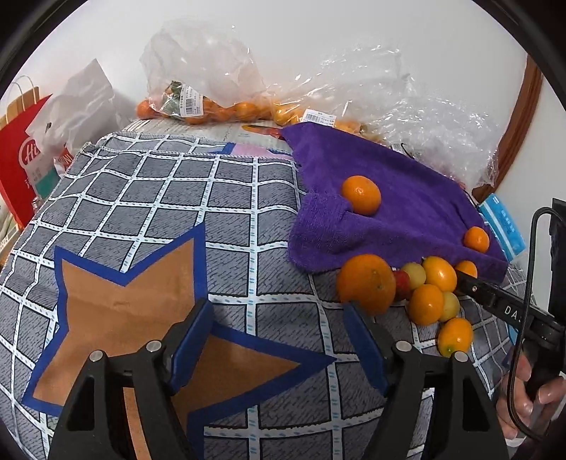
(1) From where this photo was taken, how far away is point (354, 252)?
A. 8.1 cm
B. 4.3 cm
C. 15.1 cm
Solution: C
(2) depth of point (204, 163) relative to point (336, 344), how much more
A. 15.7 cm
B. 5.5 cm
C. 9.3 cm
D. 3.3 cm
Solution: C
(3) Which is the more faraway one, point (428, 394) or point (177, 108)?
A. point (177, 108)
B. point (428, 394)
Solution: A
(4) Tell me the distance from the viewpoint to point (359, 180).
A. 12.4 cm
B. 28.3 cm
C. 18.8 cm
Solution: C
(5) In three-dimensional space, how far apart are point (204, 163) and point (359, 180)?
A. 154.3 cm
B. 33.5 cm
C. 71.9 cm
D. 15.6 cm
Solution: D
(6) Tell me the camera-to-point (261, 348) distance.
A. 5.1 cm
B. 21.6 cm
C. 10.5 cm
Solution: C
